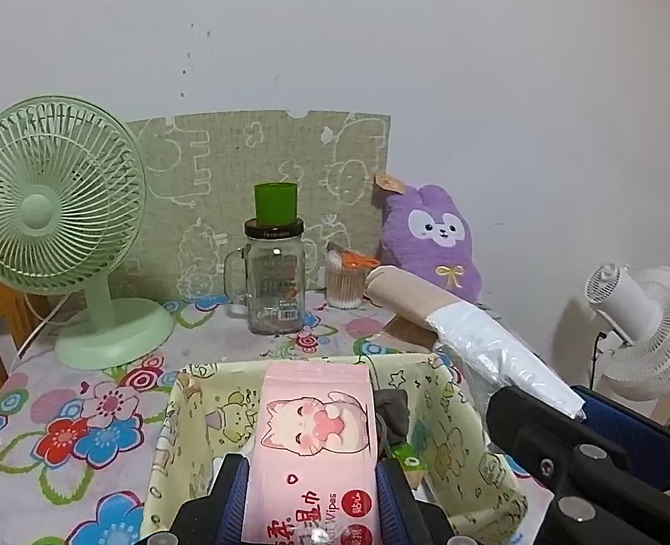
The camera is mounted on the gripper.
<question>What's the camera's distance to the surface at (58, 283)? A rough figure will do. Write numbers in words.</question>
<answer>Thirty-six centimetres</answer>
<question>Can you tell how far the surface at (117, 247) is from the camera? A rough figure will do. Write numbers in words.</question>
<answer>Thirty-eight centimetres</answer>
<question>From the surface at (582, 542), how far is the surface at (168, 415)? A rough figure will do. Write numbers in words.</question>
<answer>Twenty-three centimetres</answer>
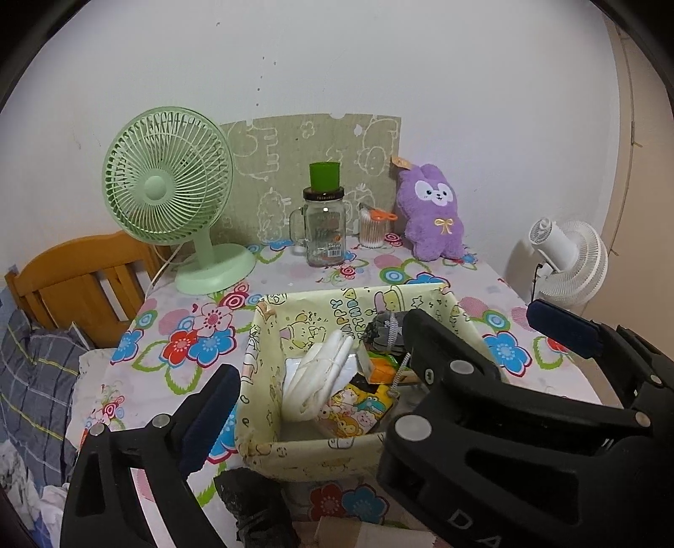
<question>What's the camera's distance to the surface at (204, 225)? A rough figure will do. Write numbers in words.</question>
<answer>Thirty-five centimetres</answer>
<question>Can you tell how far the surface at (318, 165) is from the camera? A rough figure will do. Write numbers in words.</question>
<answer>Thirty-nine centimetres</answer>
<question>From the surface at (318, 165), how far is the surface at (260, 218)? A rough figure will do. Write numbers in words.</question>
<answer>Twenty-one centimetres</answer>
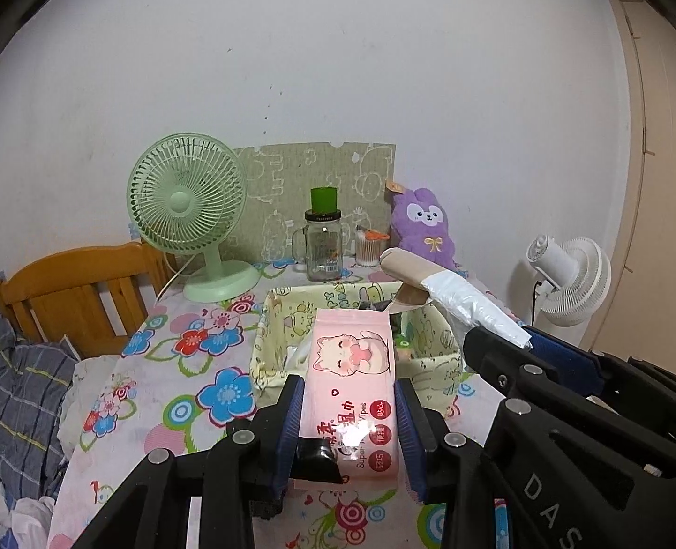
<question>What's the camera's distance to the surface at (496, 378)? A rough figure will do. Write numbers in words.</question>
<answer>Nine centimetres</answer>
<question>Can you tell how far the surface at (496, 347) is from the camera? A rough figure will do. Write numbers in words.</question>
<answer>Ten centimetres</answer>
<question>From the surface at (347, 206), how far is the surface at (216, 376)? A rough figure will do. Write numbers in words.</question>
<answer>Forty-nine centimetres</answer>
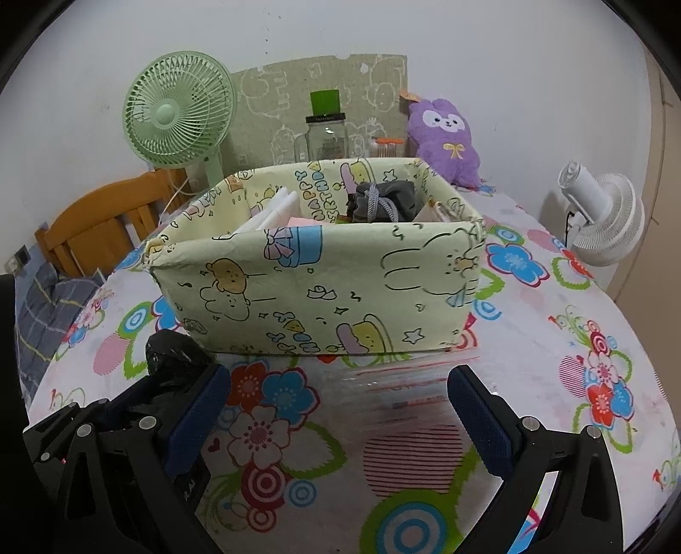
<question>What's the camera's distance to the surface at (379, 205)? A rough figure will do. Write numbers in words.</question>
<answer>Twenty centimetres</answer>
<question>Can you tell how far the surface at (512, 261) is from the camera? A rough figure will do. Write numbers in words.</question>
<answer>Twenty-four centimetres</answer>
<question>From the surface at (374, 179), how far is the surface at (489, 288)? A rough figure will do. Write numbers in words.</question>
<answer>Fifteen centimetres</answer>
